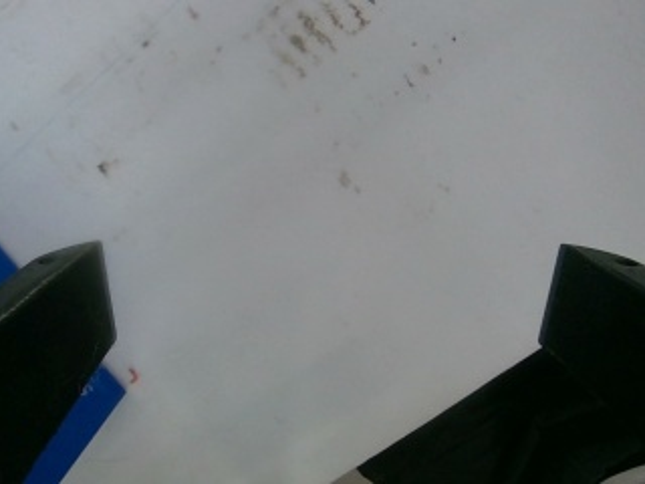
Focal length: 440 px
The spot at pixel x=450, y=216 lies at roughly 27.1 cm from the camera.
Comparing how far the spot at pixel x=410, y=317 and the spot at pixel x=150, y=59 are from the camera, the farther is the spot at pixel x=410, y=317.
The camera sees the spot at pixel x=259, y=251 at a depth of 26.8 cm.
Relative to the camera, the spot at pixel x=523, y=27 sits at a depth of 25.1 cm.
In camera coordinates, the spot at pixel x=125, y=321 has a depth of 27.1 cm.
